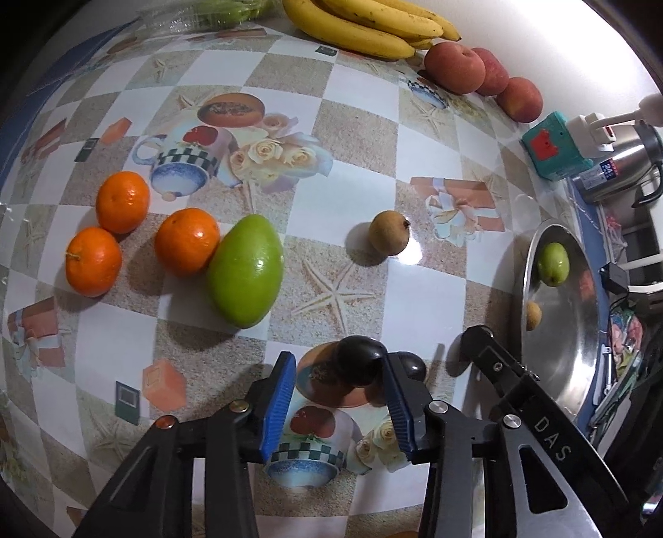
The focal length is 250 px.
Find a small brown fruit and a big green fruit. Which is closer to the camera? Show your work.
Small brown fruit: at (390, 228), depth: about 13.5 cm
Big green fruit: at (245, 271), depth: about 10.2 cm
Depths: 10.2 < 13.5
Answer: big green fruit
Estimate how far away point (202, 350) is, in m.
0.12
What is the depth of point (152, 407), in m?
0.11
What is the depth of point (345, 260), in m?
0.15
